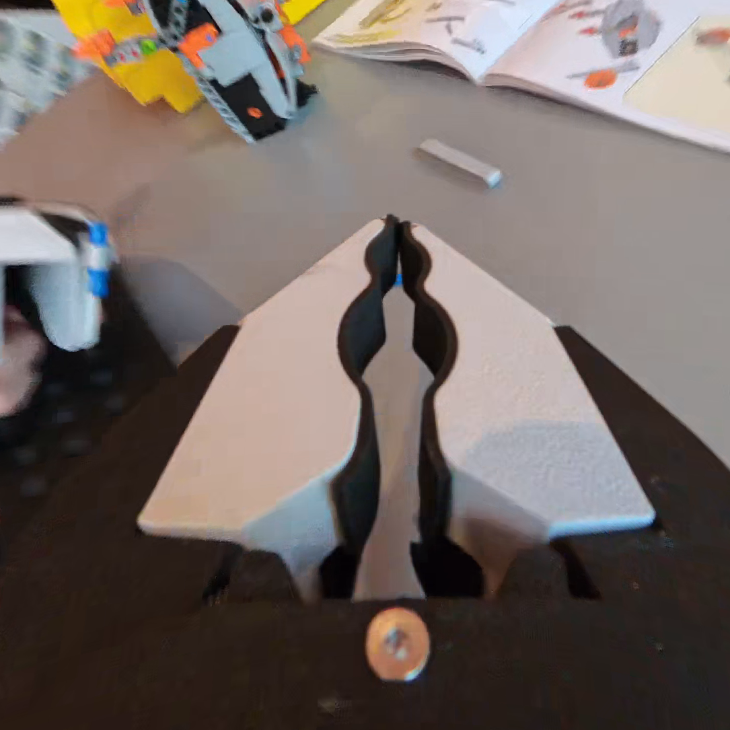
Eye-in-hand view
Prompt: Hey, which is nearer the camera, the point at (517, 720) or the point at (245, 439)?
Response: The point at (517, 720).

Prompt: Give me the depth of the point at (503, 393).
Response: 83mm.

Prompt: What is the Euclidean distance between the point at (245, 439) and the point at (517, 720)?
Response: 45mm.

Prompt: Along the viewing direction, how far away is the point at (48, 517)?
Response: 73mm.

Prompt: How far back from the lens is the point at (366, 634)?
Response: 57mm.

